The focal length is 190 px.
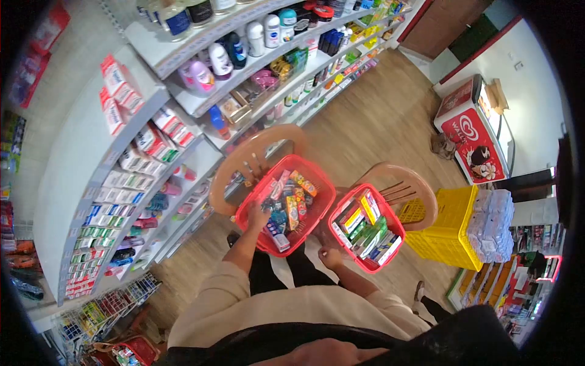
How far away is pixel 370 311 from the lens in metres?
0.237

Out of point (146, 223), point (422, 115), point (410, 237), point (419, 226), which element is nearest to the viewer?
point (146, 223)

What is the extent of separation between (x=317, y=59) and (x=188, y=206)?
94.1cm

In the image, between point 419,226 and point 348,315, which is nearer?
point 348,315

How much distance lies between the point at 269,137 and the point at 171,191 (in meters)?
0.424

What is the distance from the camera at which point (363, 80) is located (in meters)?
1.525

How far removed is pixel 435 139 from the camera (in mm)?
1439

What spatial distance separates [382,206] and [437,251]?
0.790 m

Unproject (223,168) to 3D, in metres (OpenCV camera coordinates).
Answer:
(-0.192, -0.043, 0.569)

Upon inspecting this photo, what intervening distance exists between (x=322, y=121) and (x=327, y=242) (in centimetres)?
96.0

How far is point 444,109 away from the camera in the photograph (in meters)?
1.422

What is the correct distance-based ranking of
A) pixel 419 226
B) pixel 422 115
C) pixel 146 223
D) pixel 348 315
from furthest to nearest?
1. pixel 422 115
2. pixel 419 226
3. pixel 146 223
4. pixel 348 315

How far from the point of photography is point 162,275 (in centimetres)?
122.0

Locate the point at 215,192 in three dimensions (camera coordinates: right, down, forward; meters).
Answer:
(-0.227, 0.036, 0.589)

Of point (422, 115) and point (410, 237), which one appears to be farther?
point (422, 115)

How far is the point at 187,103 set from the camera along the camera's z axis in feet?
1.222

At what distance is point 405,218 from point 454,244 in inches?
22.83

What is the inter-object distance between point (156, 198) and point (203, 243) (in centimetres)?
83.5

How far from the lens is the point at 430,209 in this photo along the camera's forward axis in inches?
23.89

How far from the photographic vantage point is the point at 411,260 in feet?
4.231

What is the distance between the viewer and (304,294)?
0.965 ft

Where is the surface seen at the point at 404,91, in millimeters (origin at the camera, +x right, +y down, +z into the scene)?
(1294, -971, 1556)
